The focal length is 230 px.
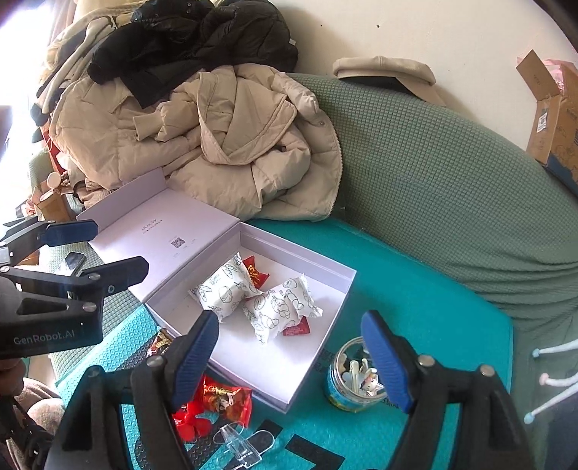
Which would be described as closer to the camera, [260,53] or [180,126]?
[180,126]

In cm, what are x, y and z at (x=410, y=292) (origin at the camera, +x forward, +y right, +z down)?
(37.5, 22.2, 10.2)

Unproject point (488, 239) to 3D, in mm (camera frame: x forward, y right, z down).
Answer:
(338, 396, 0)

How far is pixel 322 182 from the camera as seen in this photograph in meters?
0.492

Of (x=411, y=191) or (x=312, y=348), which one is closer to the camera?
(x=312, y=348)

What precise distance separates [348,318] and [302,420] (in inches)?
6.66

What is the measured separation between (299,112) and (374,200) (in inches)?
10.09

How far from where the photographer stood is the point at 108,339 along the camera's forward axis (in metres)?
0.251

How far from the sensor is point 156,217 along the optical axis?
1.280 feet

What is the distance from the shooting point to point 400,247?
48.7 centimetres

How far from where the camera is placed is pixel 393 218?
1.570 ft

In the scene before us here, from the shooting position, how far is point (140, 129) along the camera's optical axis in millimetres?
382

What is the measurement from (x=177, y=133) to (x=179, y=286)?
335 millimetres

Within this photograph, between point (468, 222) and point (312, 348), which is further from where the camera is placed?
point (468, 222)

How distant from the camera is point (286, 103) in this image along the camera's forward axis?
451 mm

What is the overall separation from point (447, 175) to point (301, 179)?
304mm

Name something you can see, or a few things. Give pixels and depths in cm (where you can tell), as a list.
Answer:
- red flower clip (191, 423): 17.5 cm
- clear clip (241, 444)
- red candy packet (227, 400): 20.4 cm

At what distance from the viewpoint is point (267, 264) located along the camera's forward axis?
0.406m
